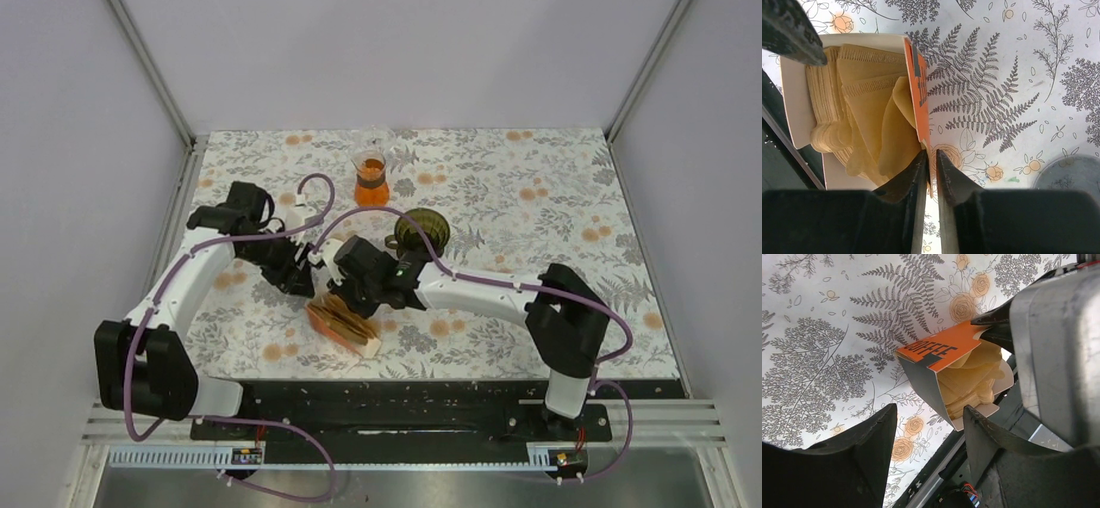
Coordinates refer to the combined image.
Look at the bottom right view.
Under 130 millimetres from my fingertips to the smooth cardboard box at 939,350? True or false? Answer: True.
